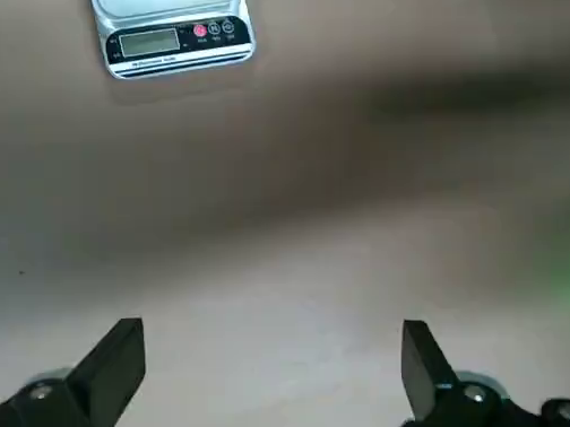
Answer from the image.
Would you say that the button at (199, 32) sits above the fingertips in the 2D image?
Yes.
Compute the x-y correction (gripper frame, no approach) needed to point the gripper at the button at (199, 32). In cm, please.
You'd move 9.7 centimeters to the left and 16.7 centimeters up.
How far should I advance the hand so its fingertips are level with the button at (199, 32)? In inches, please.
The button at (199, 32): 12.1 inches.
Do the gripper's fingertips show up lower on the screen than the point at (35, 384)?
No.
